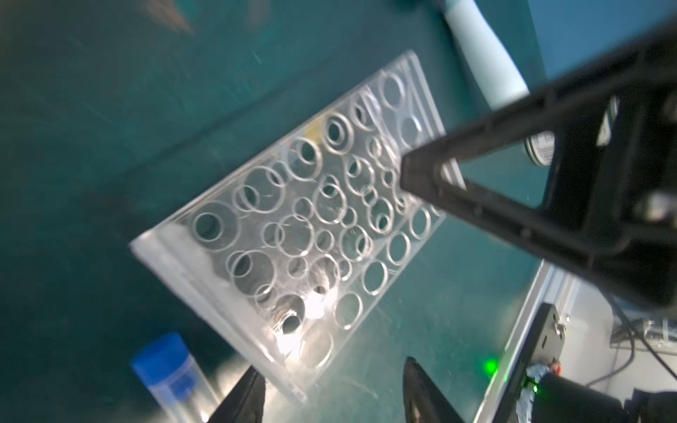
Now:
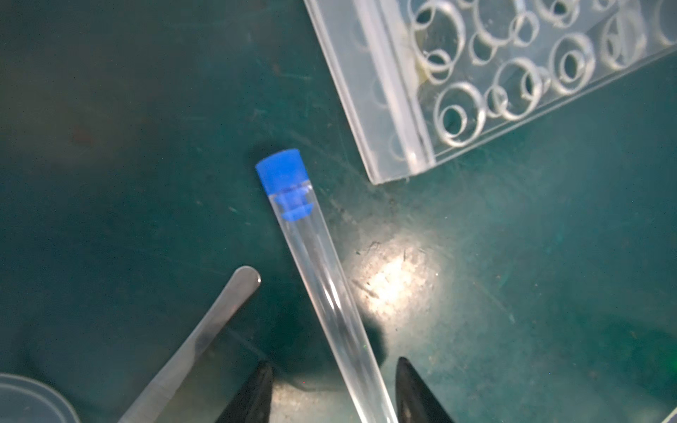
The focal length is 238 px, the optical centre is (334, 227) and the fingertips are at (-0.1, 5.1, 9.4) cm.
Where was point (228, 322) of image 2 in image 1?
out of view
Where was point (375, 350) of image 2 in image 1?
out of view
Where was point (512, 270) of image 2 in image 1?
[371, 360]
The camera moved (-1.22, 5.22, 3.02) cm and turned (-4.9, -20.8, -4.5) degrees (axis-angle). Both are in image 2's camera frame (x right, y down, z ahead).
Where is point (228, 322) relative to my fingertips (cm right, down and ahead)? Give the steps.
In image 1: out of view, so can't triangulate
Depth ≈ 9.3 cm
Right of the camera ≈ -4.1 cm
Down from the camera ≈ 3.5 cm
From the fingertips = (right, down, depth) − fingertips = (-4.1, 3.5, 9.3) − (-0.1, 5.1, 9.4) = (-4.0, -1.6, -0.1) cm
Between the fingers? maybe
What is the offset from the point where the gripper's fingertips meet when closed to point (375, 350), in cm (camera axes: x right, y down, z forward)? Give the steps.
In image 1: out of view, so can't triangulate
Depth ≈ 10.5 cm
Right of the camera ≈ 1.8 cm
Down from the camera ≈ 5.1 cm
From the fingertips = (right, down, depth) − fingertips = (1.8, 5.1, 10.5) − (-0.1, 5.1, 9.4) = (1.9, 0.0, 1.1) cm
Between the fingers? maybe
